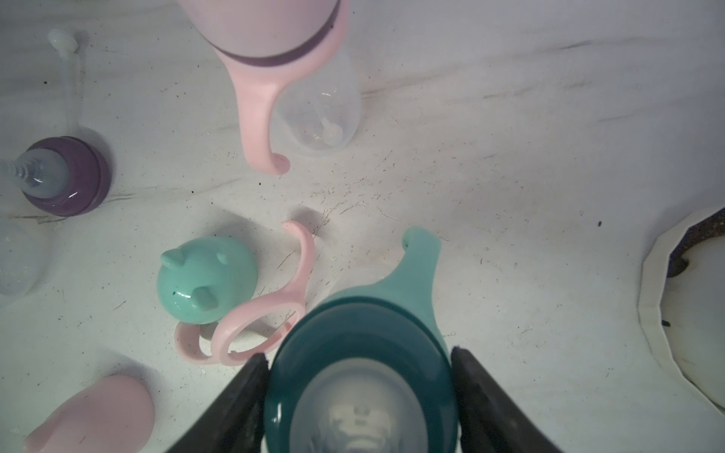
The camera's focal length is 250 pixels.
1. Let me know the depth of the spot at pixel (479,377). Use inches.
Estimated at 2.8 inches.
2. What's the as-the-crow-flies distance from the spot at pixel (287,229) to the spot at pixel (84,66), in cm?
I'd say 25.9 centimetres.
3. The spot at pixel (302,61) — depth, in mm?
Roughly 113 millimetres from the viewpoint.
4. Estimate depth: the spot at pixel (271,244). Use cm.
I'd estimate 23.3 centimetres.
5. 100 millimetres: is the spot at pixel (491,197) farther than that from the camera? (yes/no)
Yes
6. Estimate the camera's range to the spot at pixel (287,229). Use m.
About 0.228 metres from the camera.
